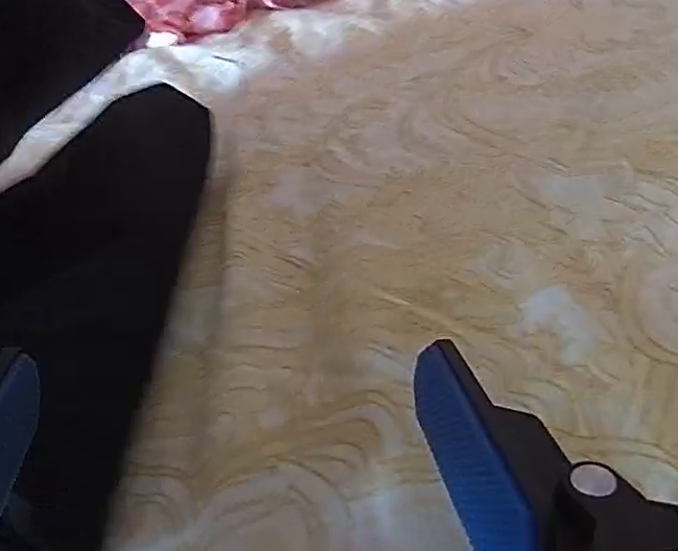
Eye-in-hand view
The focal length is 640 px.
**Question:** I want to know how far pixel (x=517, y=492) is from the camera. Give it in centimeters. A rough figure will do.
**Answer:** 8 cm

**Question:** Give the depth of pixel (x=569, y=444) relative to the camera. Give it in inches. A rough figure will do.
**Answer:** 5 in

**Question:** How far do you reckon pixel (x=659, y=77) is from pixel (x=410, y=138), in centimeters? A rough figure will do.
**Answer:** 11 cm

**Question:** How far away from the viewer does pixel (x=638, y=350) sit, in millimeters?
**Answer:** 144 mm

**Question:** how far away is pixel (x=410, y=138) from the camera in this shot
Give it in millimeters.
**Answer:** 254 mm

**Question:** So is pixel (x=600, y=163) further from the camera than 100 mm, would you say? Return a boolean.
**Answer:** True

